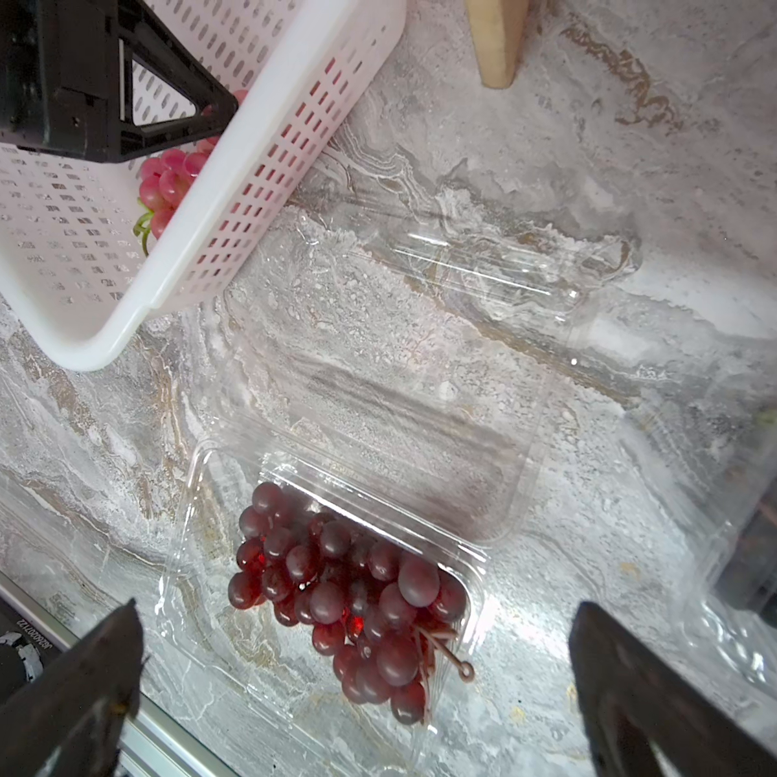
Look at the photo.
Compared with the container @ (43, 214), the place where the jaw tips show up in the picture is lower.
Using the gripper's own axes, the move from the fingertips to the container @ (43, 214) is 18 cm to the left, 5 cm up and 21 cm forward.
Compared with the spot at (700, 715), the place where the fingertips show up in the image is higher.
